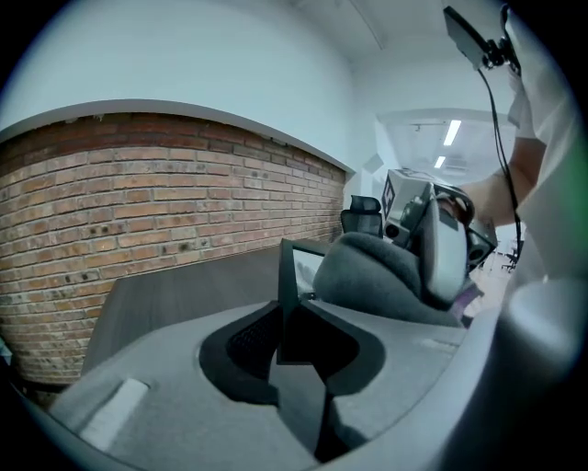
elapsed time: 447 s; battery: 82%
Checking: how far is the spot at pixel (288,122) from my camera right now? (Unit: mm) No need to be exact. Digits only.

677

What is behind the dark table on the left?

a brick wall

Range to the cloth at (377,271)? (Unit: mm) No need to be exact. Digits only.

85

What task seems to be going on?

handling grey fabric

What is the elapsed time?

447 s

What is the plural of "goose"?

geese

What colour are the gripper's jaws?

Black

